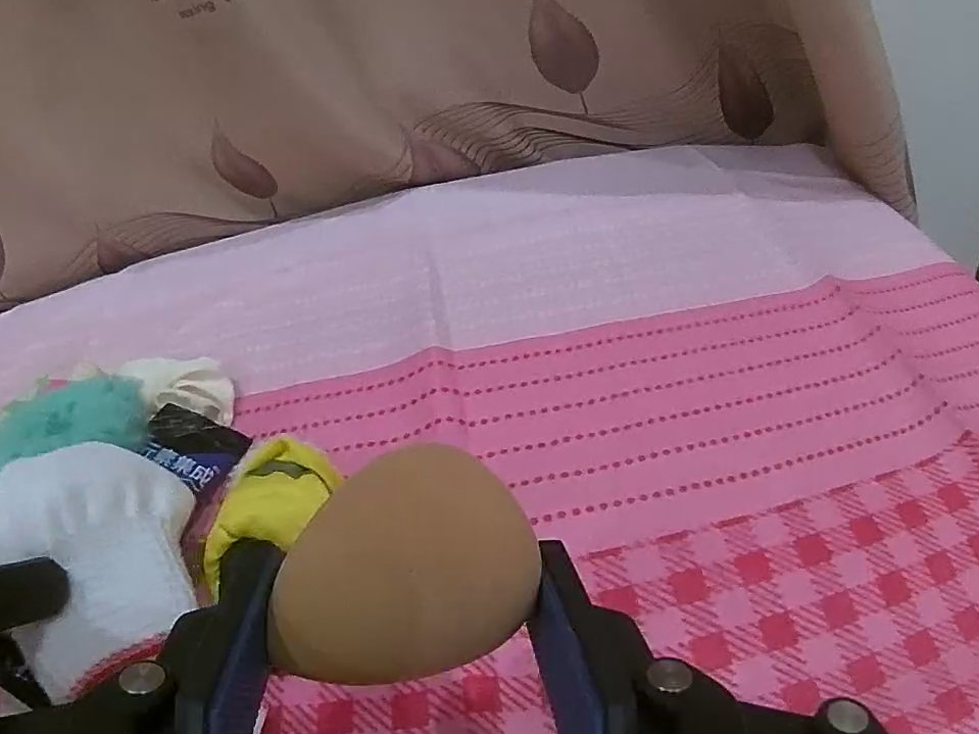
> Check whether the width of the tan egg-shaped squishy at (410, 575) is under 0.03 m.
No.
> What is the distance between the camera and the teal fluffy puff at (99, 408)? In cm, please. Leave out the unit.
25.5
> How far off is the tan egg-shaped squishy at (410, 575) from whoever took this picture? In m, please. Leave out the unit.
0.098
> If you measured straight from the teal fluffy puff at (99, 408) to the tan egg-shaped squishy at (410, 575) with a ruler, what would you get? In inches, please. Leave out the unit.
8.2
